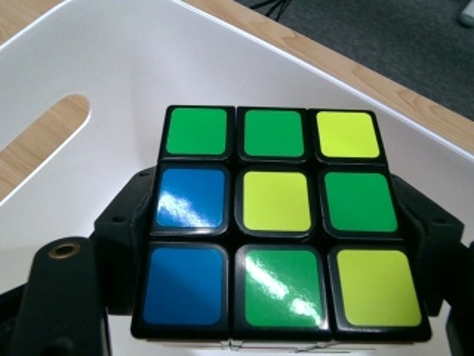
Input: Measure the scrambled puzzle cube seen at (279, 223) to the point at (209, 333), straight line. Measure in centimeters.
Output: About 2.9 cm.
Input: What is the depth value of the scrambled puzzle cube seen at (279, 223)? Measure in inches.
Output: Maybe 3.0 in.
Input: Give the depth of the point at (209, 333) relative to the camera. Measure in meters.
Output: Close to 0.065 m.
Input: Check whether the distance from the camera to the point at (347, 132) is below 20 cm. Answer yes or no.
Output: Yes.
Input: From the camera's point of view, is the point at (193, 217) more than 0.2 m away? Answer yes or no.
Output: No.
